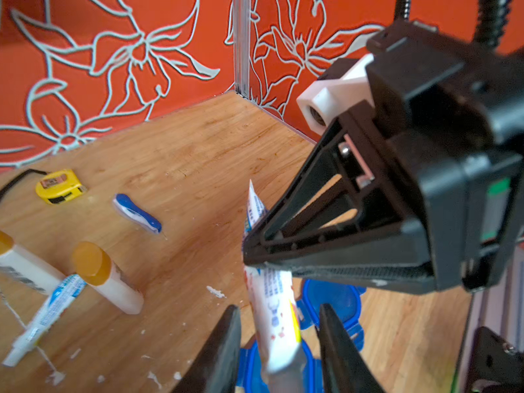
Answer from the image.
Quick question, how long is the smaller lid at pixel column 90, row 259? approximately 0.040 m
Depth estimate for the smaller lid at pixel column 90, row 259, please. approximately 0.204 m
